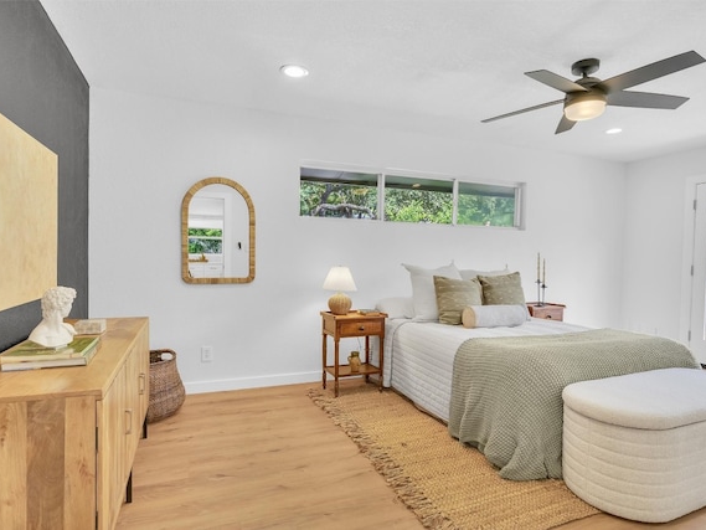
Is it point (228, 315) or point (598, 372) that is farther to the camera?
point (228, 315)

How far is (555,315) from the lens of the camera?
4402 mm

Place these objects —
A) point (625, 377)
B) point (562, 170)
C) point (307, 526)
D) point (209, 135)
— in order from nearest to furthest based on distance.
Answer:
point (307, 526), point (625, 377), point (209, 135), point (562, 170)

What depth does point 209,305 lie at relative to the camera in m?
3.40

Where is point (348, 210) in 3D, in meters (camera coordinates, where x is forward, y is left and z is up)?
(4.00, 0.05, 0.53)

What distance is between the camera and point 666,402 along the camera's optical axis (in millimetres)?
1951

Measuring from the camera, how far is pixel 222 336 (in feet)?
11.3

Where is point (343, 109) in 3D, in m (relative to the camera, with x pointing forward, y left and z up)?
(3.48, 0.09, 1.30)

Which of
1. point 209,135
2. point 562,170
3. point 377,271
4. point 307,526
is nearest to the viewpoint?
point 307,526

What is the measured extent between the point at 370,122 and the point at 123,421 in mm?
3117

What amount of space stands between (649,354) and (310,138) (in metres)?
3.00

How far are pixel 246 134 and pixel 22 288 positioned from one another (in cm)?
221

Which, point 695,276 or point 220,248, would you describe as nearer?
point 220,248

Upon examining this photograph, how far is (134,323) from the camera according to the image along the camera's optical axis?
2310 millimetres

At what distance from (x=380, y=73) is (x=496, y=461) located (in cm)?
248

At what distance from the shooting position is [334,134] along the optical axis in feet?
12.5

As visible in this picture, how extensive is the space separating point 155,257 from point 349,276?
5.08 ft

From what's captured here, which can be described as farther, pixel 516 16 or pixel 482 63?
pixel 482 63

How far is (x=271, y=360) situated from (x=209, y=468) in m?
1.40

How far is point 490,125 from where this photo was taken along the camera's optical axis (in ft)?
12.8

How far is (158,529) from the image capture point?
175cm

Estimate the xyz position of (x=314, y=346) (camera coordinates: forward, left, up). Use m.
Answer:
(3.78, 0.35, -0.75)

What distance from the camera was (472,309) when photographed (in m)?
3.27
